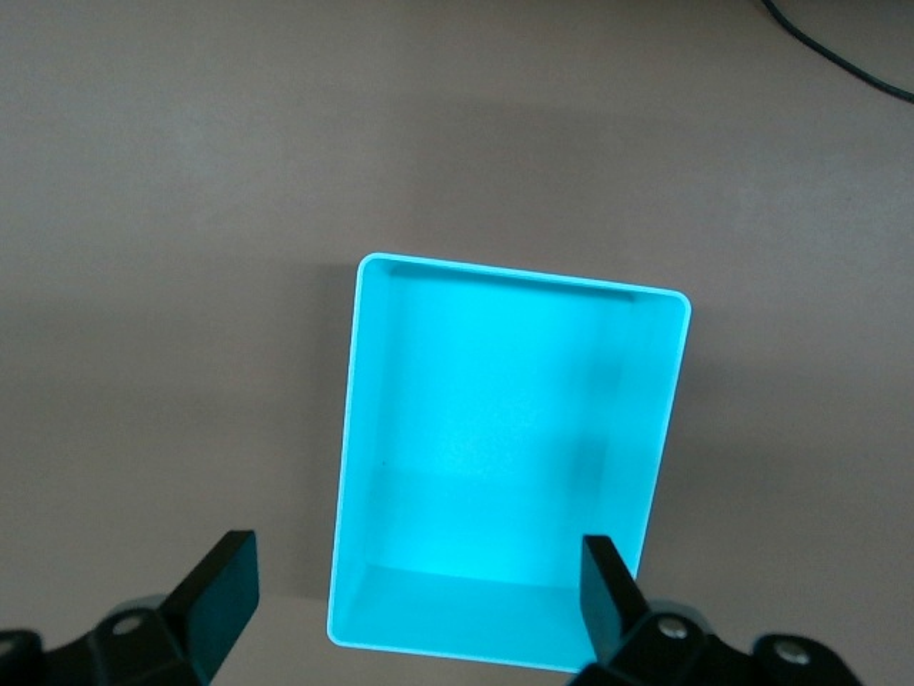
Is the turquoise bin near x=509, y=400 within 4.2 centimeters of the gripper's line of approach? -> No.
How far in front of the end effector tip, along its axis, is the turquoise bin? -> 33.2 centimeters.
